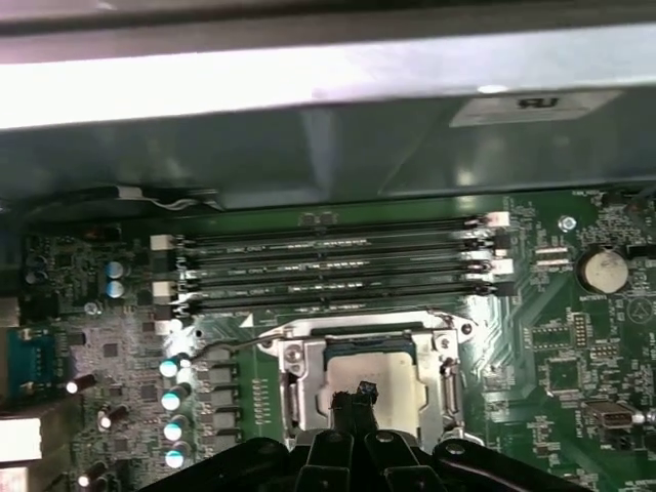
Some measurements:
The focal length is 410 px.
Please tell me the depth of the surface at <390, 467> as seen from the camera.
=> about 9.6 cm
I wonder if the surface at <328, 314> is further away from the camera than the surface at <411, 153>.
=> yes
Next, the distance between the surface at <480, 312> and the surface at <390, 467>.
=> about 11.6 cm
